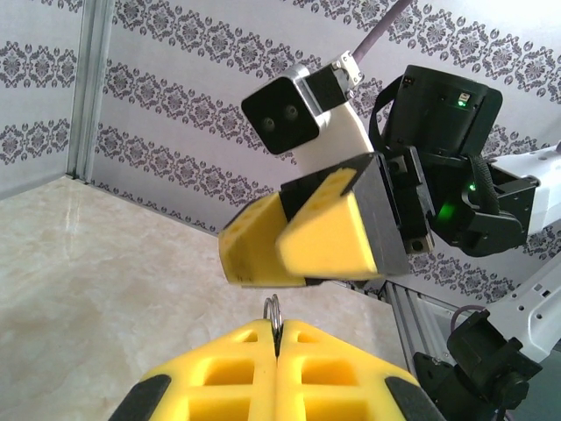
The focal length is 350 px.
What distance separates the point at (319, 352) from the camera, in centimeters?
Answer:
7.3 cm
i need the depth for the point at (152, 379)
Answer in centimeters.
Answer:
6.3 cm
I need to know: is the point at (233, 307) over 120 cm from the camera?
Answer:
No
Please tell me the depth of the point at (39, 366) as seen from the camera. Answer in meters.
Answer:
0.343 m
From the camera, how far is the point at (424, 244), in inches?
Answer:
7.3 in
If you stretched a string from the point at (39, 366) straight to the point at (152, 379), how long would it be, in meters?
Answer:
0.374 m
